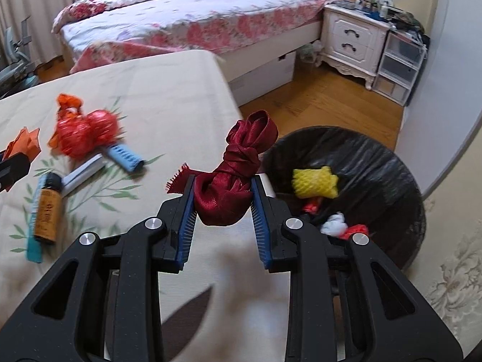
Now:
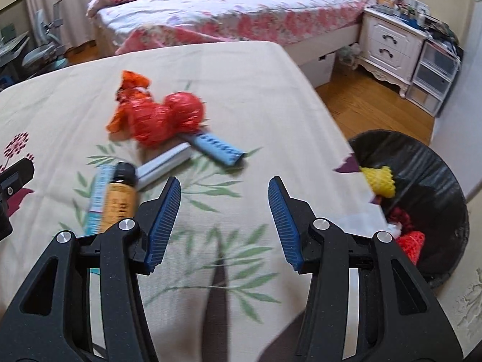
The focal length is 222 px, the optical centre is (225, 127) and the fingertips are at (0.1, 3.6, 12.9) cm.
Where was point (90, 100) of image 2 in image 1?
[40, 121]
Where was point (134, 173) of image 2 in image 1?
[61, 181]
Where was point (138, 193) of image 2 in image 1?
[64, 198]
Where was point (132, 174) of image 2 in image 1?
[58, 182]
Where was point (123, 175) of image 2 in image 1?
[51, 183]
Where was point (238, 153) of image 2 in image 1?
[137, 161]
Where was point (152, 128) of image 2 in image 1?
[73, 143]
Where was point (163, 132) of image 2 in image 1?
[82, 146]
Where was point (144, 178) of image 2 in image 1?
[69, 185]
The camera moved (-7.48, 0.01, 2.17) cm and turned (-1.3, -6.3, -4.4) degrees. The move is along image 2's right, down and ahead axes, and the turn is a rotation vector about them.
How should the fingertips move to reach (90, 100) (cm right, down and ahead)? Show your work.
Match in image 1: (40, 121)
Lens distortion: too large to triangulate
Estimated depth ≈ 28.7 cm
Right of the camera ≈ -20.2 cm
Down from the camera ≈ -4.0 cm
From the fingertips = (right, down, depth) - fingertips = (-20.2, -4.0, 28.7) - (0.1, 3.6, 12.9) = (-20.3, -7.6, 15.8) cm
Would the fingertips close on that exact spot? no
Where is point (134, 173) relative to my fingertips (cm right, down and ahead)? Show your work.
Match in image 1: (61, 181)
Lens distortion: too large to triangulate
Estimated depth ≈ 16.4 cm
Right of the camera ≈ -7.3 cm
Down from the camera ≈ 3.7 cm
From the fingertips = (right, down, depth) - fingertips = (-7.3, 3.7, 16.4) - (0.1, 3.6, 12.9) = (-7.4, 0.1, 3.5) cm
Would the fingertips close on that exact spot? no
